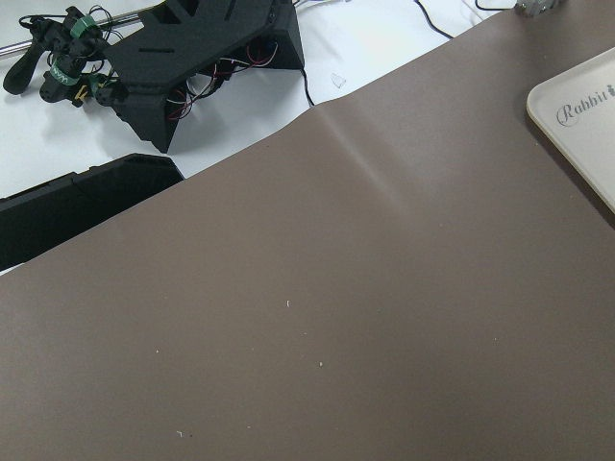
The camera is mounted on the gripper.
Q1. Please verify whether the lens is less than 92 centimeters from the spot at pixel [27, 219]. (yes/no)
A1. yes

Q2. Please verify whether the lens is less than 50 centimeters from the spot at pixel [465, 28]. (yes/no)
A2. no

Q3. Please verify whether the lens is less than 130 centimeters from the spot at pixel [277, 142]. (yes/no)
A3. yes

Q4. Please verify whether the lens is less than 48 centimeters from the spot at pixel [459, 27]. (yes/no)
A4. no

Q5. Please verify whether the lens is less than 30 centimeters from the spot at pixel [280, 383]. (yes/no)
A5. no

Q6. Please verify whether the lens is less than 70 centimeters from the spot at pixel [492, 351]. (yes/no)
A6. yes

